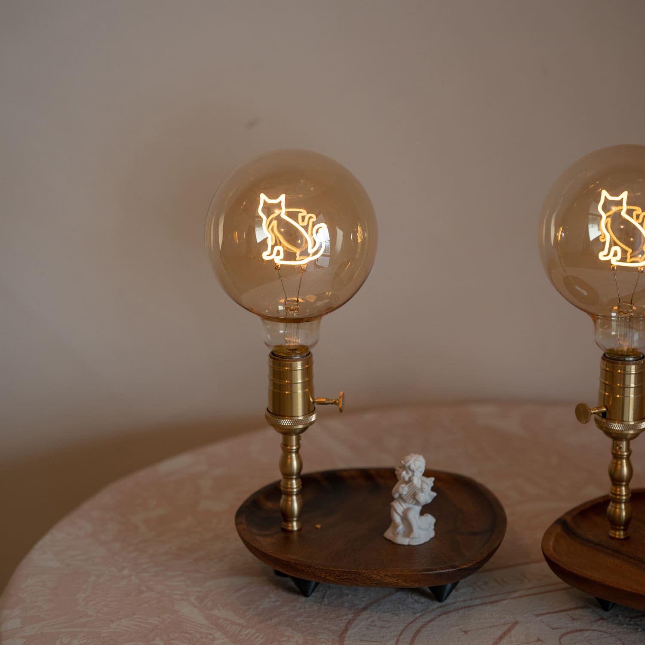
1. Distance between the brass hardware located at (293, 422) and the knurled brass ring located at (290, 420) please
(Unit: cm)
0.2
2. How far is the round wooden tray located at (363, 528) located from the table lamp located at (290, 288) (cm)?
18.6
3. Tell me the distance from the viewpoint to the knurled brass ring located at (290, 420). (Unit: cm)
81.0
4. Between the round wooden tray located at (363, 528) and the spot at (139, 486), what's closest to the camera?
round wooden tray located at (363, 528)
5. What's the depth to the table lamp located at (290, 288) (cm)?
81.1
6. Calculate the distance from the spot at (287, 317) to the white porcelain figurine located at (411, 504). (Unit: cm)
16.3
